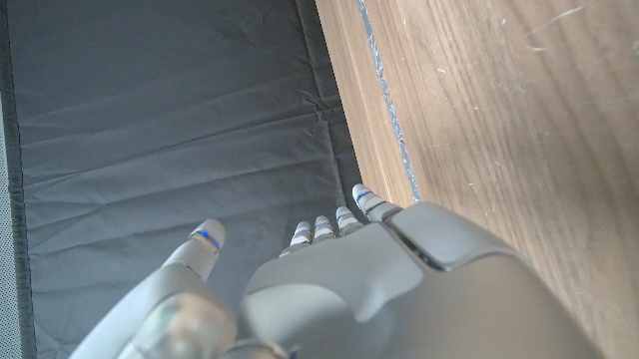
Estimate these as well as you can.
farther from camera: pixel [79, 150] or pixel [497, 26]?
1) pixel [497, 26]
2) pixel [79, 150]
2

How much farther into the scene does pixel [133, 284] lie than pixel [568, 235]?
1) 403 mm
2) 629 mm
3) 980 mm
1

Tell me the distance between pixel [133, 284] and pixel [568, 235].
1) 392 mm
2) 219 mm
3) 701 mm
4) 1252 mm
3

